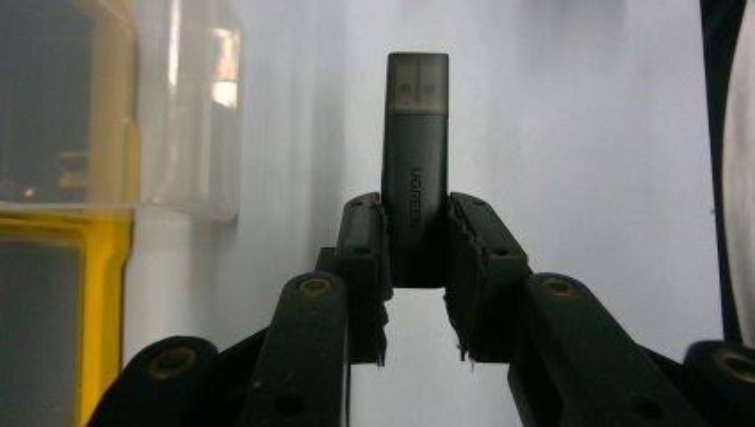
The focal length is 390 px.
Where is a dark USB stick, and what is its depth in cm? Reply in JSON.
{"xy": [415, 143], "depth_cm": 8.6}
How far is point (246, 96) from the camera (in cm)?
23.9
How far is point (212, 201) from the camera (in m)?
0.234
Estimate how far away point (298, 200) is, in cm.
23.2
